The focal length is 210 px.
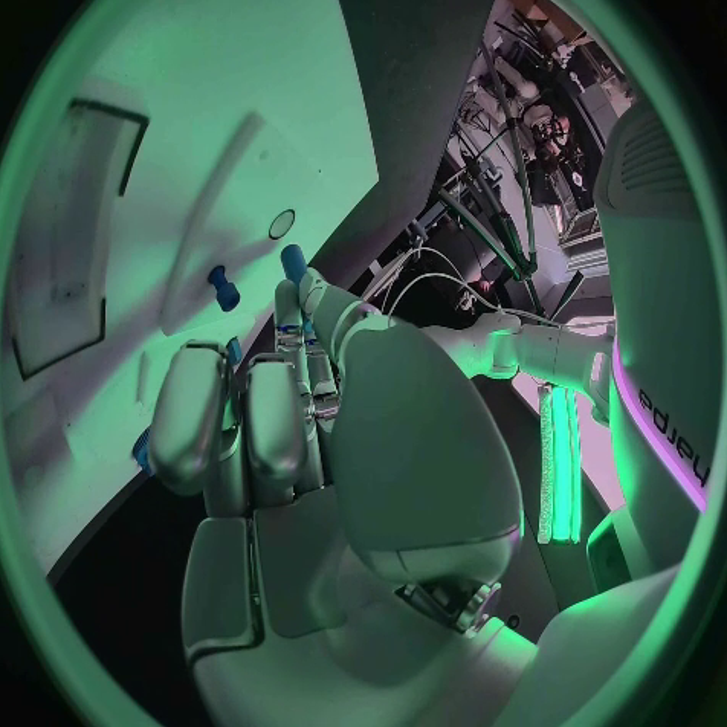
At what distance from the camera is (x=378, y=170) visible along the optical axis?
0.18 meters

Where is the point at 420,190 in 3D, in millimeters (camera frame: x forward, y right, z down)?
(356, 119, -284)

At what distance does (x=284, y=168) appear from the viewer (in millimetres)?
92

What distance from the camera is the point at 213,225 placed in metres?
0.08

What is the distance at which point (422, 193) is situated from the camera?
383mm

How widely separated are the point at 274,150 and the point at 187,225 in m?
0.05

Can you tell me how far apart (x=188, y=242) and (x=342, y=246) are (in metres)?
0.25

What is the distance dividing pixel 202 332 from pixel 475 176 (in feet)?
2.41

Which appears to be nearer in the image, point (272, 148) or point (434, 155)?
point (272, 148)

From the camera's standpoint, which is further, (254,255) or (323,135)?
(254,255)

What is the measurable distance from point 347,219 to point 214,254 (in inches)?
6.85

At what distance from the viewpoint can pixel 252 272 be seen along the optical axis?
0.14m

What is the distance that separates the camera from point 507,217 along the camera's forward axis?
460 millimetres

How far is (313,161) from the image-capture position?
106mm

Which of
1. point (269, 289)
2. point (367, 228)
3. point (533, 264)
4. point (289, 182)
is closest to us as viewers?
point (289, 182)

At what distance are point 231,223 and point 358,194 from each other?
151 millimetres

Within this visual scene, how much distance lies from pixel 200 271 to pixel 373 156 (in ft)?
0.54

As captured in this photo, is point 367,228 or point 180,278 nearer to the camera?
point 180,278

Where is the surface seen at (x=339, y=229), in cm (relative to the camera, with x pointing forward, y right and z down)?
(23.5, -2.9, -13.4)

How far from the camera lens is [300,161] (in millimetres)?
97

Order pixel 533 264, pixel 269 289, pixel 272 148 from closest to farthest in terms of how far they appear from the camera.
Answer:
pixel 272 148 < pixel 269 289 < pixel 533 264

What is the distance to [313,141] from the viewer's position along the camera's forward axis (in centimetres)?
9.2

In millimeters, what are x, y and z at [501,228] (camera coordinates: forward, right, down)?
(510, 438, -340)
